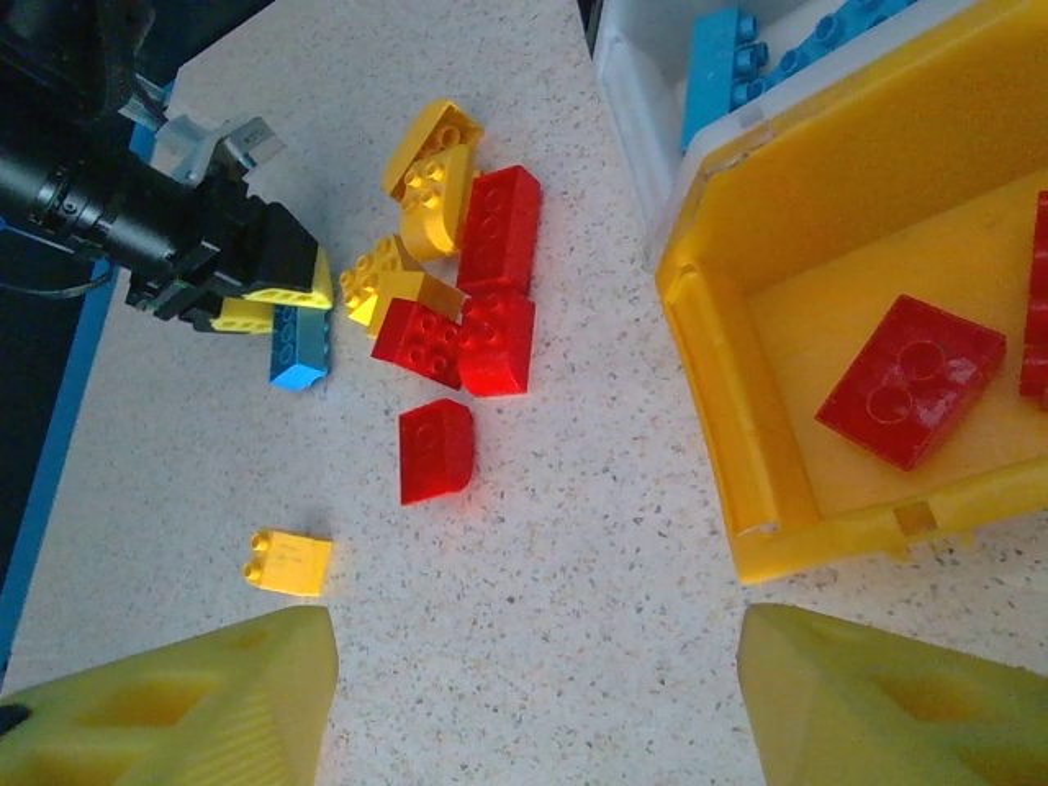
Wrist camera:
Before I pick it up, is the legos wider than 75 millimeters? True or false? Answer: false
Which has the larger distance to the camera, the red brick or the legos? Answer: the legos
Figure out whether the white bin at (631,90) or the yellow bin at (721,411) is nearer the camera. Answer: the yellow bin
